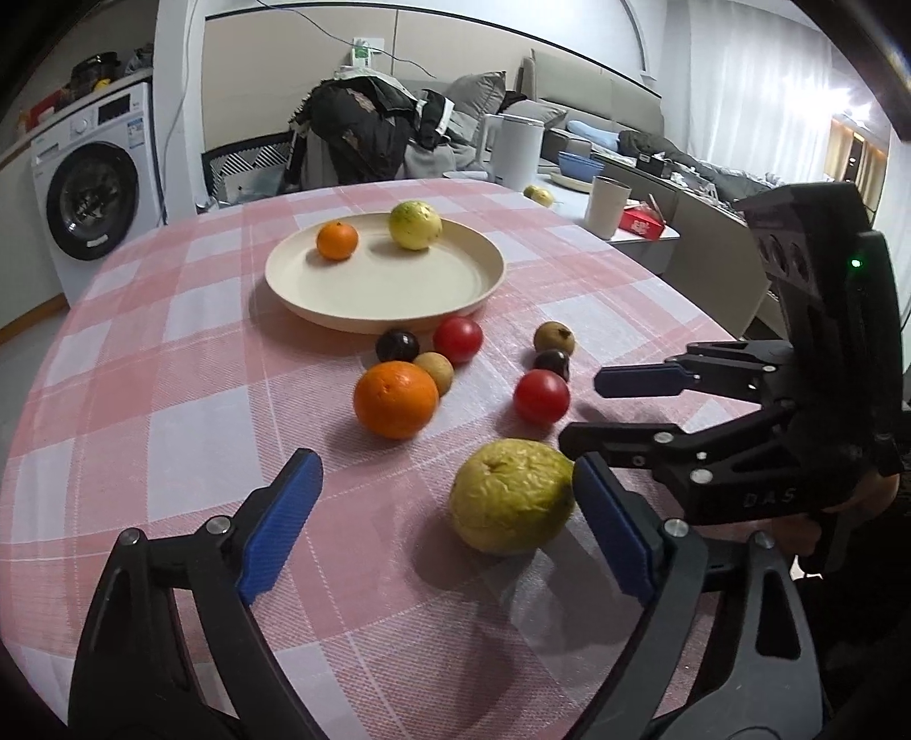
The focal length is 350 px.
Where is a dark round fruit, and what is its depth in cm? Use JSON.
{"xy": [393, 345], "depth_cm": 24.1}
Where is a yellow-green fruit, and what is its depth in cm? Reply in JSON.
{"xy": [511, 497], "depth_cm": 12.7}
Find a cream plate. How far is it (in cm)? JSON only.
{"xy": [387, 286], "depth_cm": 33.4}
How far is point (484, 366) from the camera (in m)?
0.266
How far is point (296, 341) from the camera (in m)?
0.268
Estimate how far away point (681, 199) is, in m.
1.117
